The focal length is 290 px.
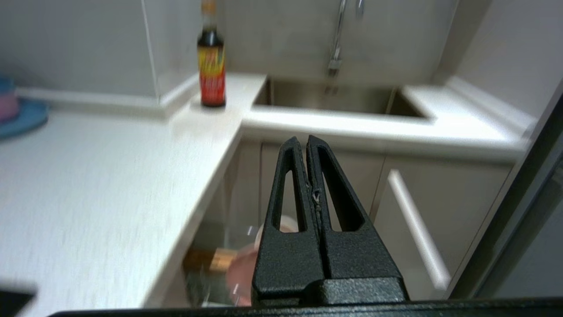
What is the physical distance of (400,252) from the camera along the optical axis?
557 millimetres

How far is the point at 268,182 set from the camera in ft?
2.581

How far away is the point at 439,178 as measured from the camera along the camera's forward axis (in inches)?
28.06

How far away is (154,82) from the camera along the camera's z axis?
628 millimetres

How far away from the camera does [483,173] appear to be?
69.4 cm
